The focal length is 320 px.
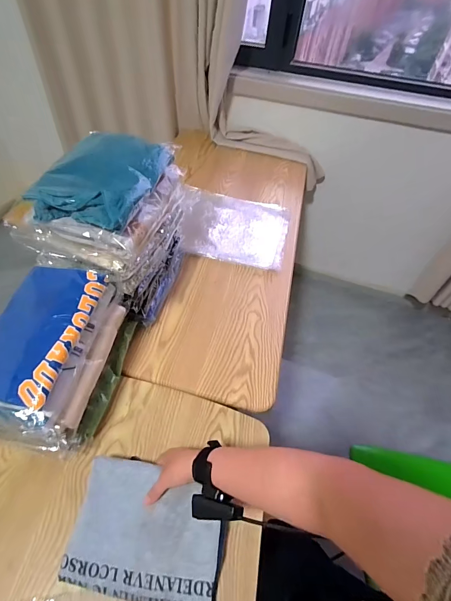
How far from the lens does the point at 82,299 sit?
1.738ft

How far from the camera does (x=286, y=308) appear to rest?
2.730ft

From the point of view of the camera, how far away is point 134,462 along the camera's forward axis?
54.7 cm

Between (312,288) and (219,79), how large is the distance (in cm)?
112.2

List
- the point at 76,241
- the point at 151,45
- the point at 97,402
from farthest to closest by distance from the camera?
the point at 151,45 > the point at 97,402 > the point at 76,241

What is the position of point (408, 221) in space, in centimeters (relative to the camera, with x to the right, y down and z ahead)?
(85.5, -37.5, 150.6)

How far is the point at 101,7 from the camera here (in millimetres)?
1134

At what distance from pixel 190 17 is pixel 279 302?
1.090 meters

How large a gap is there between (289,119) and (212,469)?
58.71 inches

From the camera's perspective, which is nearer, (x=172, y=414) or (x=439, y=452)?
(x=172, y=414)

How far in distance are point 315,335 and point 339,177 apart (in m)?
0.813

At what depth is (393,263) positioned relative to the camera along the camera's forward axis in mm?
1661

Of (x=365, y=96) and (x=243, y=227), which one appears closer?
(x=243, y=227)

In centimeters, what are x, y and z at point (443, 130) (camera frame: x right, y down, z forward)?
(84.7, -66.6, 124.2)

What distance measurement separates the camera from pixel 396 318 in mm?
1804

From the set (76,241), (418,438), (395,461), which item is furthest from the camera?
(418,438)

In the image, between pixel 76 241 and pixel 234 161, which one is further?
pixel 234 161

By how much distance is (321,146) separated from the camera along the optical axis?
150.7 centimetres

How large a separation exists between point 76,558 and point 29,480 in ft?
0.542

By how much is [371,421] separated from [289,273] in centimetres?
100.6

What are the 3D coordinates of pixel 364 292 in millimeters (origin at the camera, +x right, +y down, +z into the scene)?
(786, -53, 1848)

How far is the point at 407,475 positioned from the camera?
0.963m

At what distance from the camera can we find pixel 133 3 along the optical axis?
1.072m
